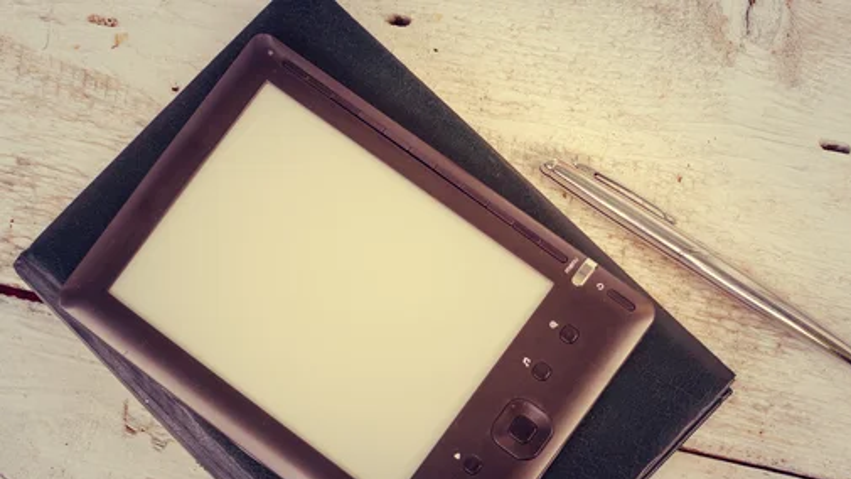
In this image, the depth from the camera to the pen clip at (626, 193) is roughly 0.45 metres.
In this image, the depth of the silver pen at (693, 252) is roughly 0.44 metres.
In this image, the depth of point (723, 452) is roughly 0.45 metres.
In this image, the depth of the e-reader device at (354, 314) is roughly 0.41 metres.
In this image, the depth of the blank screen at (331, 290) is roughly 0.41 metres.
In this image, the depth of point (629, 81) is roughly 0.46 metres.
